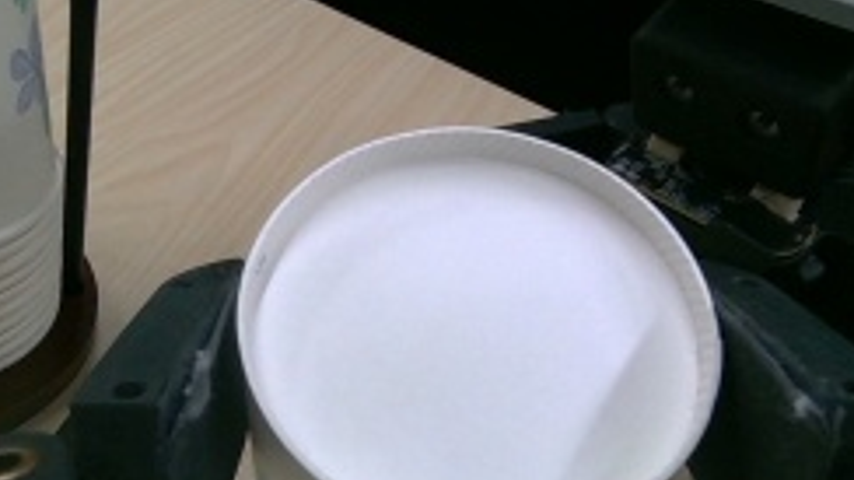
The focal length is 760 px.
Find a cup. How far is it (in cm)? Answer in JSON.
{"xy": [481, 334], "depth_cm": 8.7}
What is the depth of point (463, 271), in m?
0.091
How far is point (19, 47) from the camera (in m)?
0.172
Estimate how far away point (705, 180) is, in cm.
17.0
